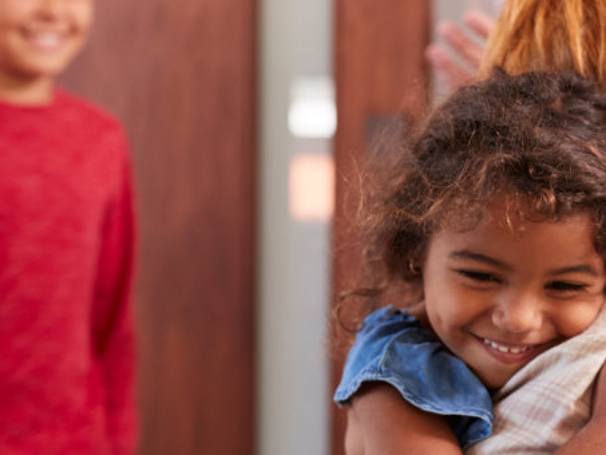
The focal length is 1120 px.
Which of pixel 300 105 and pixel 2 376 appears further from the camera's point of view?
pixel 300 105

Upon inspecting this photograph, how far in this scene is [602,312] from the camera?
33.7 inches

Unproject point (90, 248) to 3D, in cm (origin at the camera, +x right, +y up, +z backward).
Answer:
(-34, -3, -179)

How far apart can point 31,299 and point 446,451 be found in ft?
3.35

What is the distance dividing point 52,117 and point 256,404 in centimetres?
112

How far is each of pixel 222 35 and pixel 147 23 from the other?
0.59 feet

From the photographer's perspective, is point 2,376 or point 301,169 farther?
point 301,169

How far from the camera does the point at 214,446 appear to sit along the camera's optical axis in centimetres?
265

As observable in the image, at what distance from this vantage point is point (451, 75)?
138cm

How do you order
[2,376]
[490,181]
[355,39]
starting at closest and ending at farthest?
1. [490,181]
2. [2,376]
3. [355,39]

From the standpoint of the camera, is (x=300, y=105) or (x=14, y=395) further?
(x=300, y=105)

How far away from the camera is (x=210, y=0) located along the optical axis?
8.67 ft

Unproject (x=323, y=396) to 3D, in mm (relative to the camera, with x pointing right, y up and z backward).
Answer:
(47, -393, -2603)

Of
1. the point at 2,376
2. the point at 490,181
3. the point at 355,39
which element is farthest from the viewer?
the point at 355,39

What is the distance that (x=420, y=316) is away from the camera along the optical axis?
100cm

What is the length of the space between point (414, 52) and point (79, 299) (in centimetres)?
107

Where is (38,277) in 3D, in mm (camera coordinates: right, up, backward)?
(-402, -76, -1704)

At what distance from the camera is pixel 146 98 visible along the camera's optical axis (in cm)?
259

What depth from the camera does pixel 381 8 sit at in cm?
252

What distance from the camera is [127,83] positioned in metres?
2.57

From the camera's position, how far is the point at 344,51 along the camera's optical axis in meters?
2.50

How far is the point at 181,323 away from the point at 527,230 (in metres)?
1.83

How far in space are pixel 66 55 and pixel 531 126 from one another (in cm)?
110
